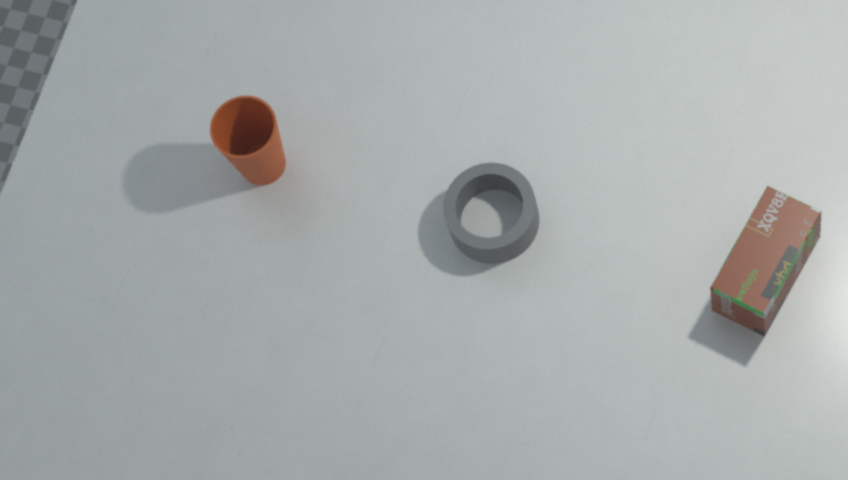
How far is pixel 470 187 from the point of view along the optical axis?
8.538 ft

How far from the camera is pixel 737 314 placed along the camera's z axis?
2503 millimetres

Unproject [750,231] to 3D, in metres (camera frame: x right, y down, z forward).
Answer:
(0.351, -0.009, 2.484)

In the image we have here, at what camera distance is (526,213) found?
2.562 m

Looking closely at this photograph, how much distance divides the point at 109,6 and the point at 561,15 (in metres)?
0.547

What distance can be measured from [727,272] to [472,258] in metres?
0.299

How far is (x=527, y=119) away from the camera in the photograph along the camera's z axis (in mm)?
2655

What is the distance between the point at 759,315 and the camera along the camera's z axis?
246.5 cm

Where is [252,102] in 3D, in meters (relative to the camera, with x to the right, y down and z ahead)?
(-0.193, -0.155, 2.599)

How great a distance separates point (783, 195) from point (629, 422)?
0.296 metres

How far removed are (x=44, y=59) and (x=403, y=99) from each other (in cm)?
124.7

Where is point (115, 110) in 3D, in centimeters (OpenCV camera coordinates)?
(-36.5, -15.3, 273.4)

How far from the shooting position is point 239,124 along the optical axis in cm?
263.7

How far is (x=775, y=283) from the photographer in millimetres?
2460

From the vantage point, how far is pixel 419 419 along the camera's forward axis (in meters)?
2.546

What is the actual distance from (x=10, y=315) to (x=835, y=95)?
97.4 cm

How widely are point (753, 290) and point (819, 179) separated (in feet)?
0.629

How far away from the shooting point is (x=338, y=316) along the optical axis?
260.2 centimetres
